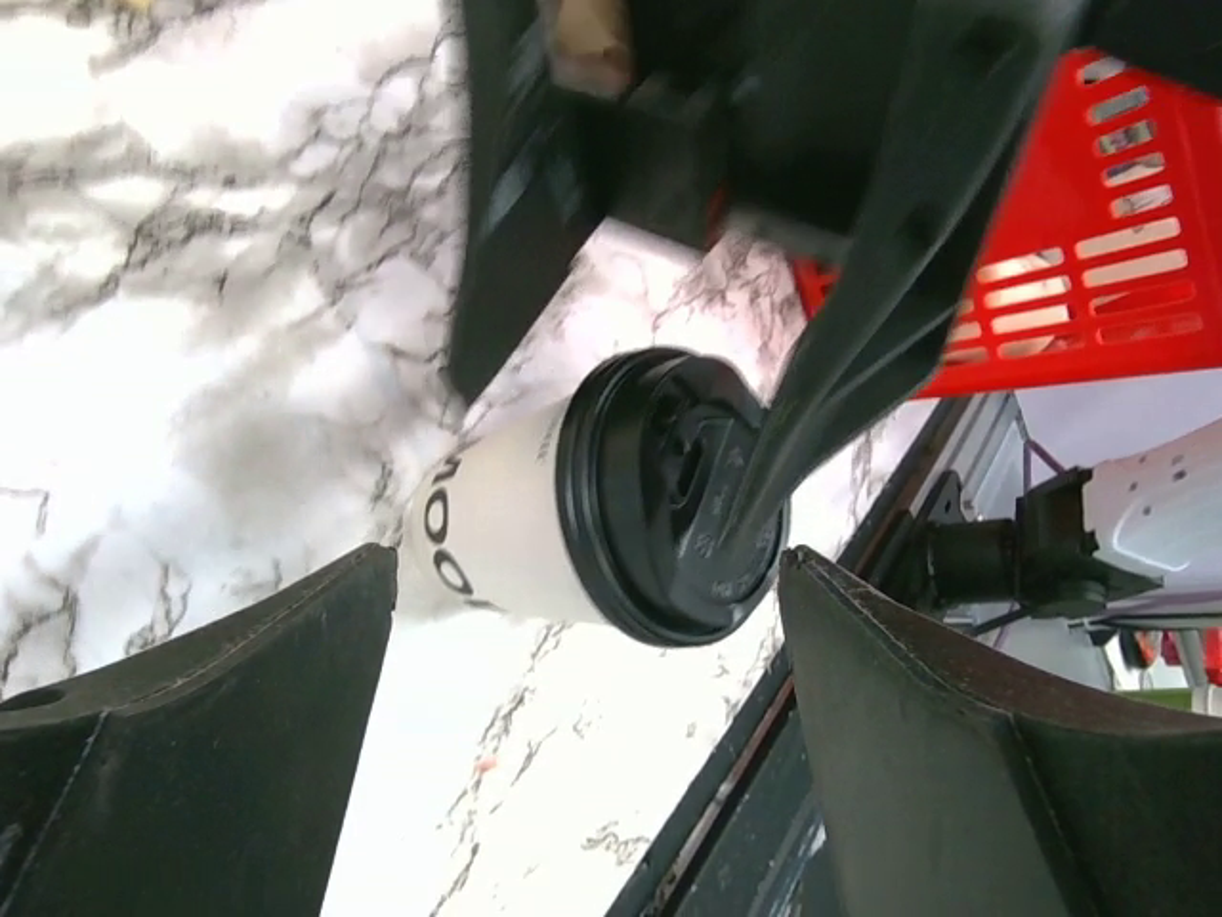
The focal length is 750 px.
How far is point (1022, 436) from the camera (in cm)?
79.2
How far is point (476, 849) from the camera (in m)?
0.276
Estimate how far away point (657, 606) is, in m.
0.200
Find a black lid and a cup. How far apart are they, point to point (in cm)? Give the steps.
Black lid: at (663, 421), depth ≈ 20.2 cm
Cup: at (579, 514), depth ≈ 19.0 cm
Difference in the image plane ≈ 3.3 cm
Depth difference = 20.2 − 19.0 = 1.2 cm
Distance = √(difference in the image plane² + depth difference²) = √(3.3² + 1.2²) = 3.5 cm
